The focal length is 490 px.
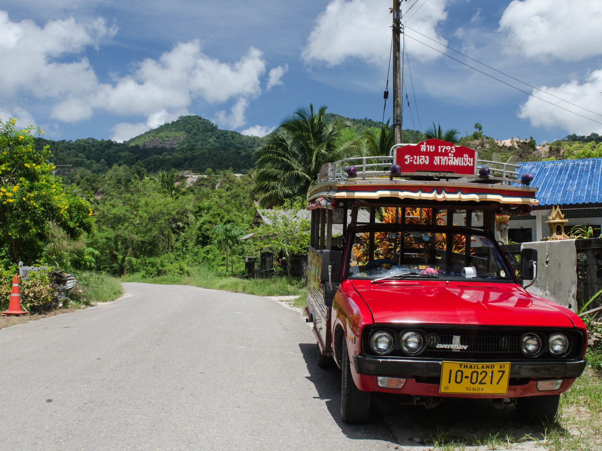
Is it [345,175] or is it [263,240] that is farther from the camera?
[263,240]

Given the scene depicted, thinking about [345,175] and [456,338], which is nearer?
[456,338]

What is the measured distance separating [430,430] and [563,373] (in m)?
1.20

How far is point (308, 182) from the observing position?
2863 centimetres

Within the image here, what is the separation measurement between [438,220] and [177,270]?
35.9 m

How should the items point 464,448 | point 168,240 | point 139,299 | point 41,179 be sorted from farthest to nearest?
point 168,240, point 139,299, point 41,179, point 464,448

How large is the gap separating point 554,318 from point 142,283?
119 feet

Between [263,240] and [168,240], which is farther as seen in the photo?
[168,240]

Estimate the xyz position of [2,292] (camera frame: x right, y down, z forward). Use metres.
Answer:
(-7.30, 1.63, 11.98)

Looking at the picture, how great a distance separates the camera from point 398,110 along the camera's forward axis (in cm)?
1358

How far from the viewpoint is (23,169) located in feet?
42.6

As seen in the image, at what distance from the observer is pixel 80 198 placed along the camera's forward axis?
14.9 metres

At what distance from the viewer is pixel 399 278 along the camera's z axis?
16.8 ft

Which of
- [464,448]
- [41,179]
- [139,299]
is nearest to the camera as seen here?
[464,448]

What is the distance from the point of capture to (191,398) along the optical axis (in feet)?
17.2

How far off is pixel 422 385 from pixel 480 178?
283 cm

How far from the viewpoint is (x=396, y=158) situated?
18.6 ft

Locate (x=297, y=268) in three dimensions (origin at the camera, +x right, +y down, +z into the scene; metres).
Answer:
(-0.17, 2.03, 23.36)

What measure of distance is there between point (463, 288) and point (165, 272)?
135ft

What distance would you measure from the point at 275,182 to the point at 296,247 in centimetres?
658

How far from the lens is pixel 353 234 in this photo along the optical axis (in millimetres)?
5722

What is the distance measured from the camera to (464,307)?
419cm

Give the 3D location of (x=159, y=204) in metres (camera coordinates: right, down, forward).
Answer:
(-13.27, -1.96, 46.09)
